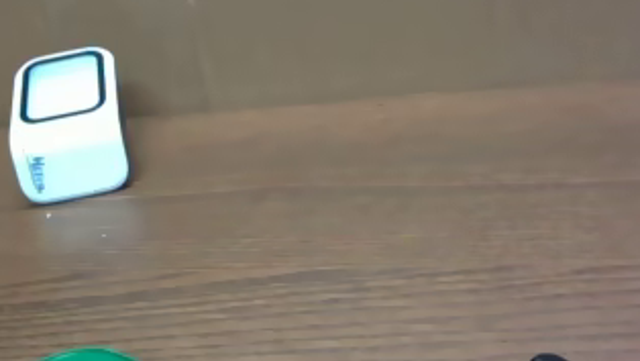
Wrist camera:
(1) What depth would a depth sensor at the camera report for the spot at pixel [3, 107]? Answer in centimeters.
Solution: 66.4
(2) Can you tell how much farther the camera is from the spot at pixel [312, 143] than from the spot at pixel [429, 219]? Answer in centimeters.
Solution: 11.1
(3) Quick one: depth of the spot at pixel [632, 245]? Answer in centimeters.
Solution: 41.5
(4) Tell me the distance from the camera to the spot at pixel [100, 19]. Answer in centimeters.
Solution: 60.9
